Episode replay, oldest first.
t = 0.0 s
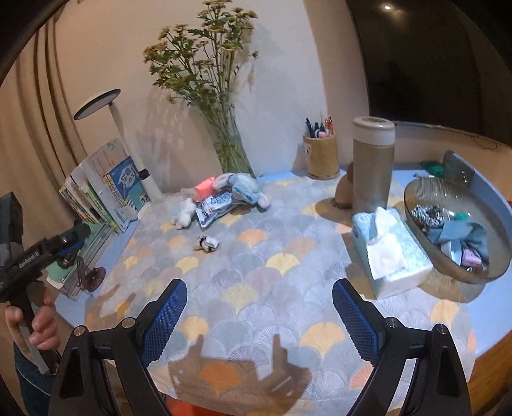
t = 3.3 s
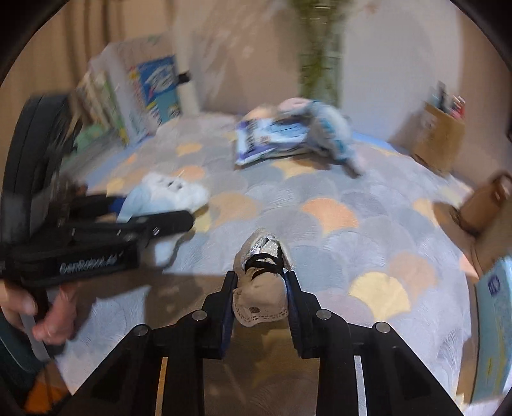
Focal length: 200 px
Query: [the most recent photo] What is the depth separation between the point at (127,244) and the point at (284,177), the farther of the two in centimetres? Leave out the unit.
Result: 14.3
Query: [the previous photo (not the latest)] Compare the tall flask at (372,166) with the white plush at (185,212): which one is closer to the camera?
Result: tall flask
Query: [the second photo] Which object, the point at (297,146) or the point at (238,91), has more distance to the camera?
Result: point at (238,91)
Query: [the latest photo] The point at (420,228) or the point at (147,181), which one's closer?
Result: point at (147,181)
